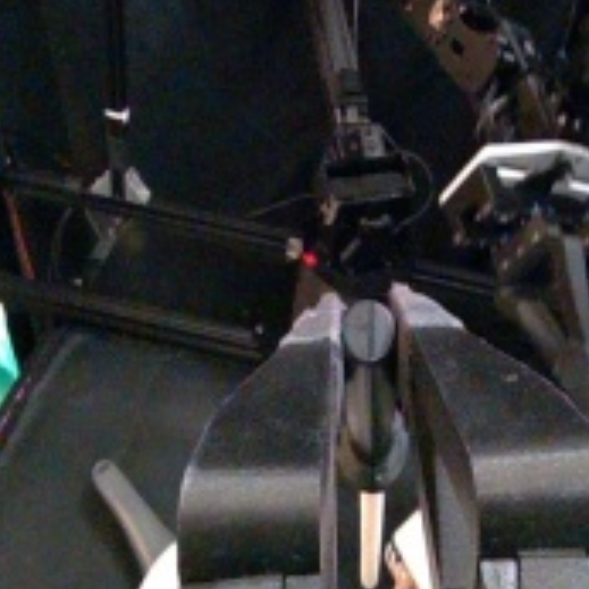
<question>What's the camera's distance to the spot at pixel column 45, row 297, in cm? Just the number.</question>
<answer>61.0</answer>
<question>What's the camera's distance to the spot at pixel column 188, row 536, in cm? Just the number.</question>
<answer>7.5</answer>
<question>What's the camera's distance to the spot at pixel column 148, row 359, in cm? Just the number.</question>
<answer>59.5</answer>
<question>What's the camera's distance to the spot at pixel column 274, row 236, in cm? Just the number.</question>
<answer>74.4</answer>
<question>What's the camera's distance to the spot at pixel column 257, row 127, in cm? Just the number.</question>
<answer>72.3</answer>
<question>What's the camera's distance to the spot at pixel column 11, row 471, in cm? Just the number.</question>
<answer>48.6</answer>
